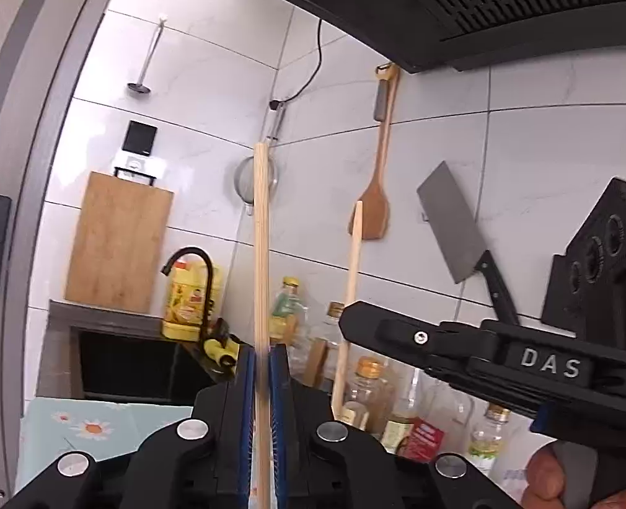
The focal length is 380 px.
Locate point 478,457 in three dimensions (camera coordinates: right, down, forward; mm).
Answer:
(217, 252, 403)

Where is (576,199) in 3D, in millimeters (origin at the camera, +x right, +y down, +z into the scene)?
(351, -72, 416)

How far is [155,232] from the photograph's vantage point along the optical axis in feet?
3.350

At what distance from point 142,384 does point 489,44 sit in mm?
1137

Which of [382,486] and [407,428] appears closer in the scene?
[382,486]

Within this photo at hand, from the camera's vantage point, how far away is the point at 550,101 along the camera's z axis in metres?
0.455

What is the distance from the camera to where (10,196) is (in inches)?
31.19

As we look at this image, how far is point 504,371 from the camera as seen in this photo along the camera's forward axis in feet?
0.360

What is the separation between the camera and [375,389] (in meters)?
0.529

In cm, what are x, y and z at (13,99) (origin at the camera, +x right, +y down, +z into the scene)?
(-80.9, -44.2, 75.3)

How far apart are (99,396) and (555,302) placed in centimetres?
103.3

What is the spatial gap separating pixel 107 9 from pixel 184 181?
0.606 metres

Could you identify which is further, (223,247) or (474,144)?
(223,247)

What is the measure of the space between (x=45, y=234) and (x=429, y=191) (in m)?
0.952

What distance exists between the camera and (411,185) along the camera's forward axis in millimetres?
661

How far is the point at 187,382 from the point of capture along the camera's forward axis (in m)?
0.946

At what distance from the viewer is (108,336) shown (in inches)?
35.54

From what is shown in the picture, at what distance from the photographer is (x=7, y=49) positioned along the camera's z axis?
0.707 meters

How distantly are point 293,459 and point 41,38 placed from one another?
1.221 meters

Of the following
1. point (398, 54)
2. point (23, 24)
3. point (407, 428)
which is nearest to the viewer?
point (407, 428)

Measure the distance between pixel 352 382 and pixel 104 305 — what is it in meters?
0.766

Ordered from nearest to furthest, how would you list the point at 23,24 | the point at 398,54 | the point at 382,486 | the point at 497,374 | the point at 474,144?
the point at 382,486
the point at 497,374
the point at 474,144
the point at 398,54
the point at 23,24

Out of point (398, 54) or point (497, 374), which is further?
point (398, 54)
